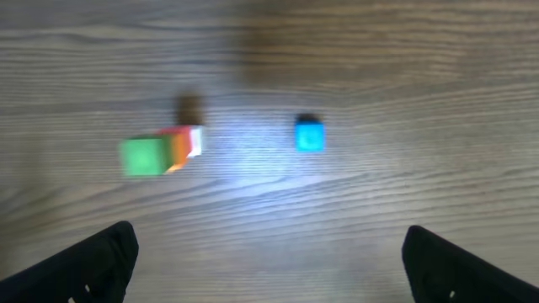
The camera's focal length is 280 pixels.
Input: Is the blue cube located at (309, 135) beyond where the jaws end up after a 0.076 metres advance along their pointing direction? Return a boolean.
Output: True
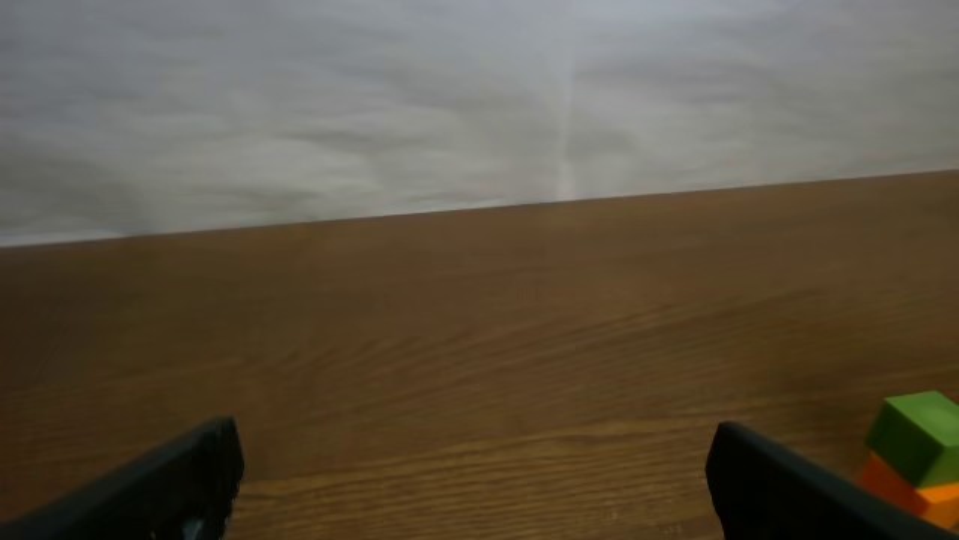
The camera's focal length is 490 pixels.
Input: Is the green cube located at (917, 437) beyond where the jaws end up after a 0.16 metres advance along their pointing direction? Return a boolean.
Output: False
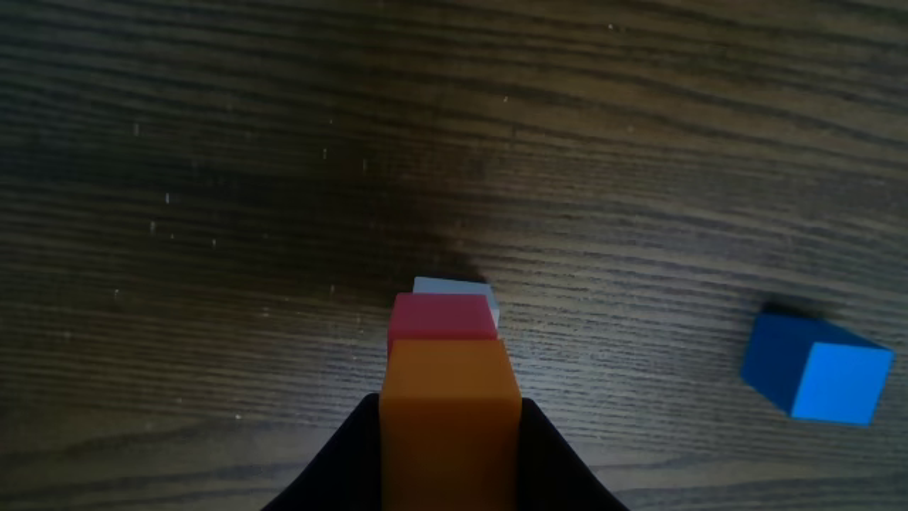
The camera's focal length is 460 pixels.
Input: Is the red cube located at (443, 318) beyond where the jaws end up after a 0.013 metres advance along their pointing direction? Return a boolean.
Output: True
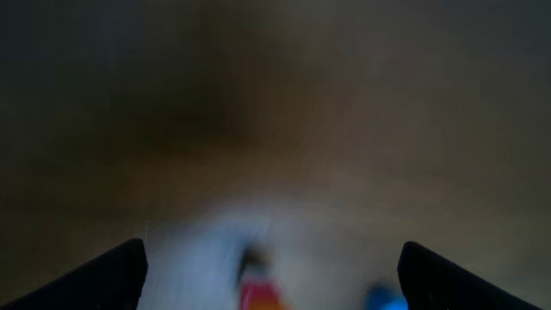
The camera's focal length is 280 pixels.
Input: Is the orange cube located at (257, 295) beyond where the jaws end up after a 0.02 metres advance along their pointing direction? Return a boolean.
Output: True
